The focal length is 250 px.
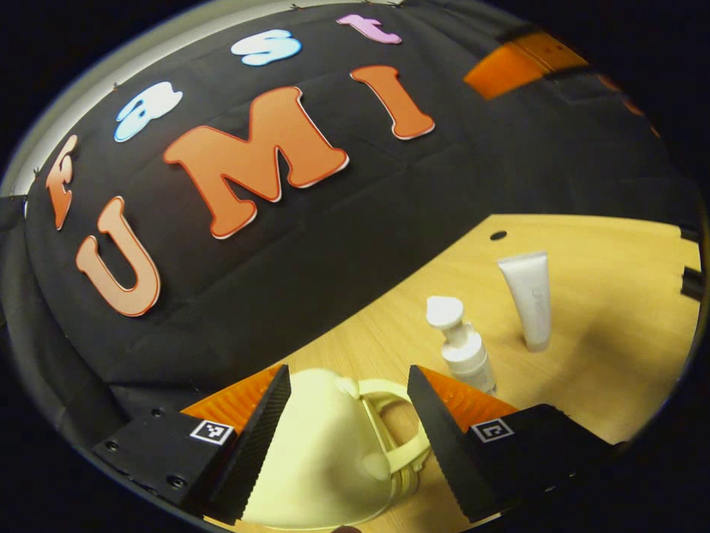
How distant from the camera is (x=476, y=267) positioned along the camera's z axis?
1.685 ft

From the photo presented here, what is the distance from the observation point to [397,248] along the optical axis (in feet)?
2.096

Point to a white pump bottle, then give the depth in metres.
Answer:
[464, 351], 0.187 metres

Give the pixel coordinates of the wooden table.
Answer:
[619, 358]

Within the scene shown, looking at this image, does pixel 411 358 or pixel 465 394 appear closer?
pixel 465 394

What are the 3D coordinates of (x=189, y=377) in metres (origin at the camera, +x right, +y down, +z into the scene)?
(-0.501, 0.385, 0.523)

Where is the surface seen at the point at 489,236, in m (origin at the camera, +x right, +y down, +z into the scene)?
(0.386, -0.098, 0.605)

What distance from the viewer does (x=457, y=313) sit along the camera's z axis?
0.179 meters

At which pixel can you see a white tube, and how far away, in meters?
[528,298], 0.211 meters

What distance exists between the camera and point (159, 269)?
43.9cm

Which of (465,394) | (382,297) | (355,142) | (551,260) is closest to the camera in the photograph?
(465,394)

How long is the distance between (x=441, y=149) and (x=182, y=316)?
89.9cm

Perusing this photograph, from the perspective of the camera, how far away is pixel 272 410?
0.095 metres

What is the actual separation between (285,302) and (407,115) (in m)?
0.673

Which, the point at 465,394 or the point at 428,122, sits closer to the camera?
the point at 465,394

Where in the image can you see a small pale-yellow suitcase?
[317,456]

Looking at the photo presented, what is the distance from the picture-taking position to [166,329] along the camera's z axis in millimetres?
473

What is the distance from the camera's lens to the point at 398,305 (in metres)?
0.572

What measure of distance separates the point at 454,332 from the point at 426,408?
0.100 m

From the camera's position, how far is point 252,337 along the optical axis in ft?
1.865

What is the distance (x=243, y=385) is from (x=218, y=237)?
0.470 meters
